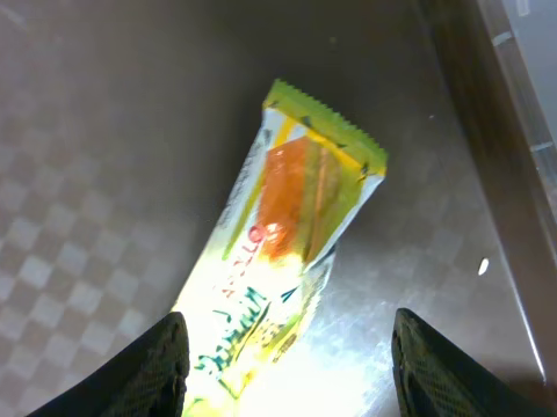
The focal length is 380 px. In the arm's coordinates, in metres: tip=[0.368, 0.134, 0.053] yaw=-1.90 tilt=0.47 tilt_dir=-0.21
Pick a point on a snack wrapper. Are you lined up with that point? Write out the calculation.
Snack wrapper: at (313, 169)
Going straight down, the gripper lands at: (290, 308)
Error right in the image ~ 0.009 m
Error up in the image ~ 0.048 m
Image right, in the arm's axes = (cos(yaw), sin(yaw)) = (cos(-1.90), sin(-1.90)) = (-0.323, -0.946)
Image up, in the arm's axes = (-sin(yaw), cos(yaw)) = (0.946, -0.323)
Move = error right * image right + error up * image up = 0.009 * (-0.323, -0.946) + 0.048 * (0.946, -0.323) = (0.043, -0.024) m
New position = tip + move = (0.368, 0.134) + (0.043, -0.024) = (0.411, 0.110) m
Distance to move = sqrt(0.043**2 + (-0.024)**2) = 0.049 m
Lined up (within 0.02 m)? 0.049 >= 0.02, so no
